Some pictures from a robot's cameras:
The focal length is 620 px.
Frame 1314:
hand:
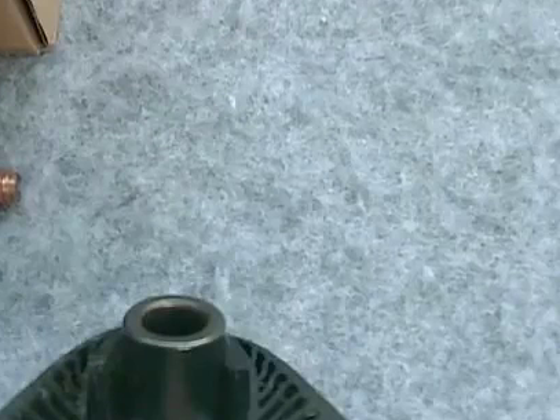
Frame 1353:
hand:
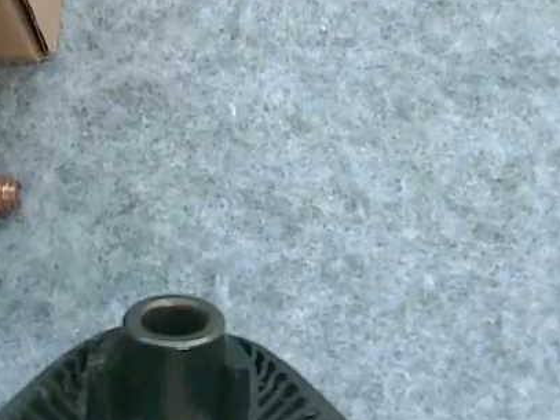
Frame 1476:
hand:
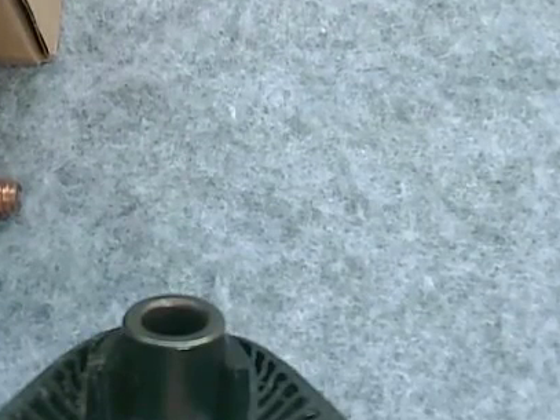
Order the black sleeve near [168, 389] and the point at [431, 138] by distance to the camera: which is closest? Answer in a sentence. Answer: The black sleeve near [168, 389] is the nearer one.
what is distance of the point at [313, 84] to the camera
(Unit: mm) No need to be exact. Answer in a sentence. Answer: It's roughly 158 millimeters from the lens.
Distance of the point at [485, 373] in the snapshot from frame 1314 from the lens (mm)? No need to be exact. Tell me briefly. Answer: About 140 millimeters.
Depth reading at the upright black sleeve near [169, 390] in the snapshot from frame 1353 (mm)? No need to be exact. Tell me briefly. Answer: Around 103 millimeters.
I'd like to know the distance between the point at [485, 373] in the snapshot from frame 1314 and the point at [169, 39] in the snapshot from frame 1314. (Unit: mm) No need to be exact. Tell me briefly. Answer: Estimated: 108 millimeters.
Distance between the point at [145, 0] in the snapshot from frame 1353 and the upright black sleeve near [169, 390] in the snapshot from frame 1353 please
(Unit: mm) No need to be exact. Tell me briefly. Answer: roughly 104 millimeters
